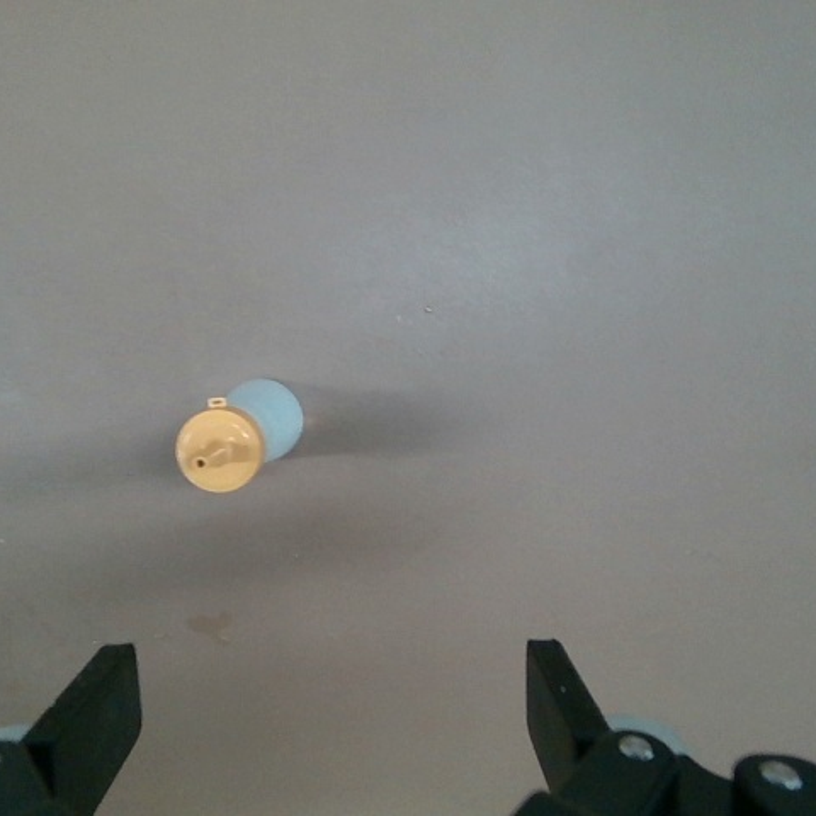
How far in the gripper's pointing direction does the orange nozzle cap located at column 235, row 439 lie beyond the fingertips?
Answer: To be level with the orange nozzle cap located at column 235, row 439, the gripper must still advance 0.250 meters.
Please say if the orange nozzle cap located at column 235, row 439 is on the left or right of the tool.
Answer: The lateral correction needed for the orange nozzle cap located at column 235, row 439 is to the left.
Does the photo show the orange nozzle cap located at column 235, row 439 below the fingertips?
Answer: No.
